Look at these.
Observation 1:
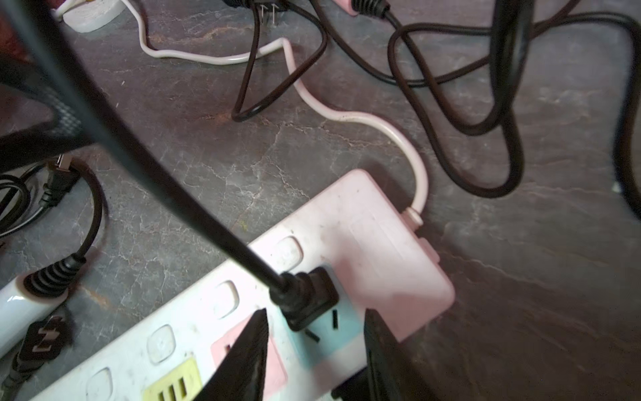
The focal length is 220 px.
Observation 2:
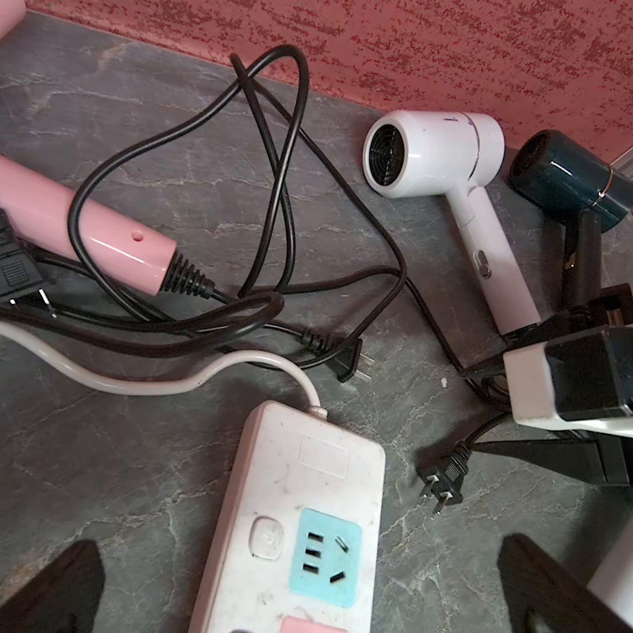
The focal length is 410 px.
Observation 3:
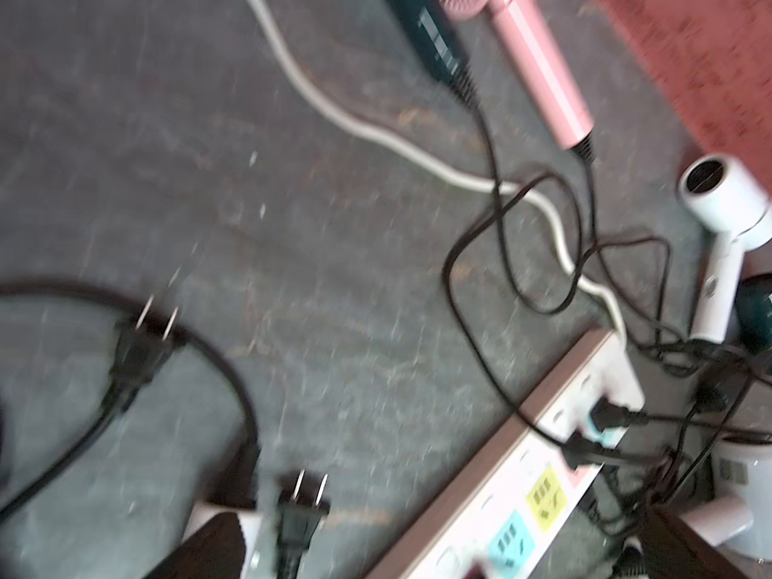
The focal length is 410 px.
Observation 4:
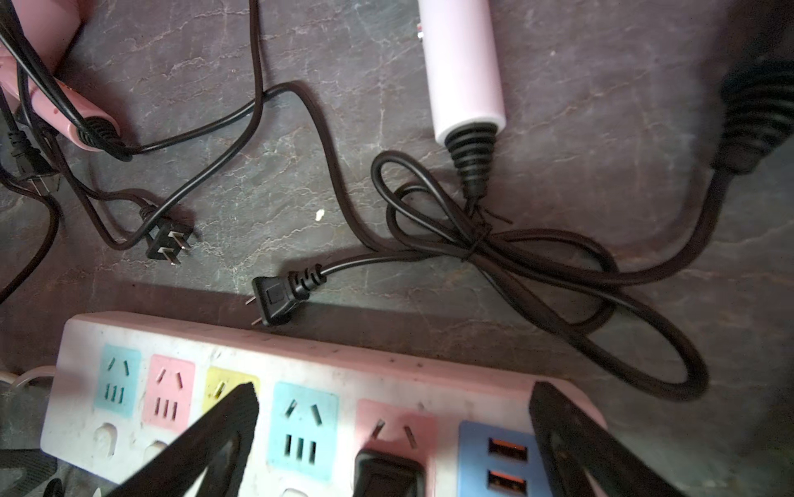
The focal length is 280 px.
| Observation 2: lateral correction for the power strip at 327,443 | right |
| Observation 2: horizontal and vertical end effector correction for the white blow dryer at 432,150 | right 10.7 cm, up 5.9 cm |
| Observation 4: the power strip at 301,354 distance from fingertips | 5.7 cm |
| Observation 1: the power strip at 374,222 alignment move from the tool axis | right 2.9 cm, up 2.5 cm |
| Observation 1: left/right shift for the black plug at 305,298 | left 0.5 cm |
